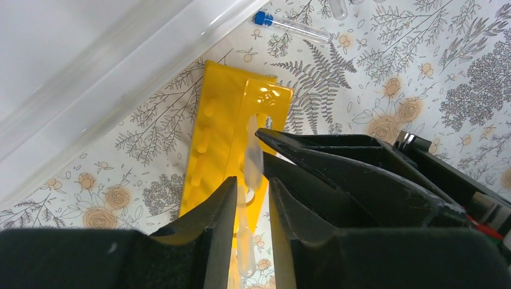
Forward gap along the approach axis between gripper tips and the floral table cover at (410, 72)? Report lengths in millimetres. Return JSON.
Answer:
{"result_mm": 180}
Right or left: which way to slide the gripper toward the floral table cover? Return JSON.
Answer:
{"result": "right"}
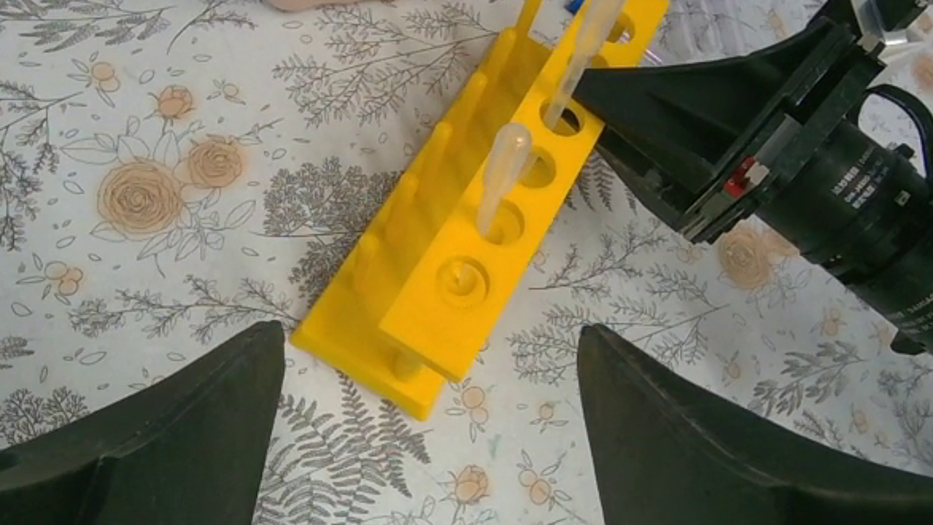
Forward gap along the approach axis between gripper tips and the floral table cover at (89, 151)? Report lengths in millimetres. Return JSON.
Answer:
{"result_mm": 174}
Right or left: which way to slide the gripper toward the floral table cover? Return JSON.
Answer:
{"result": "left"}
